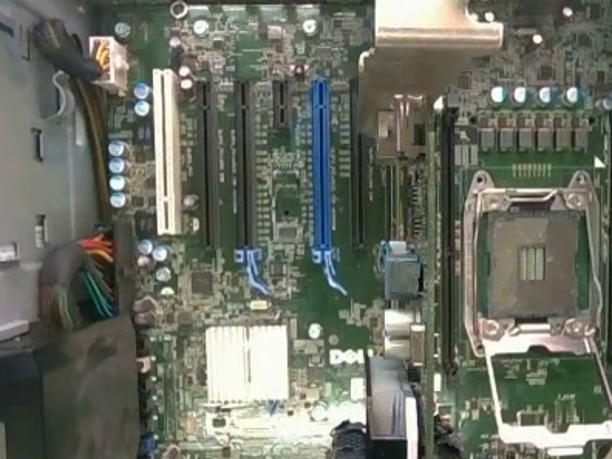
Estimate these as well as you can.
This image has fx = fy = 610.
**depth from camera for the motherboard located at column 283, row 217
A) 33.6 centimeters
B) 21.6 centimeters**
A

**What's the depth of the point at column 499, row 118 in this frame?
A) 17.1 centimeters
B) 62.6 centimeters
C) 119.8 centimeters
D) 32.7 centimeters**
D

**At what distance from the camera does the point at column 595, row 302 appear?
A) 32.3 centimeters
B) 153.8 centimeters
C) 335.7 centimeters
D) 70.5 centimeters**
A

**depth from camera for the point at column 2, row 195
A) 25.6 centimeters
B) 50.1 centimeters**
A

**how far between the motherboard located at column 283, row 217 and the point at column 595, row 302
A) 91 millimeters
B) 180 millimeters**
B

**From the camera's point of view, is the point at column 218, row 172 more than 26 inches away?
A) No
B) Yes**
A

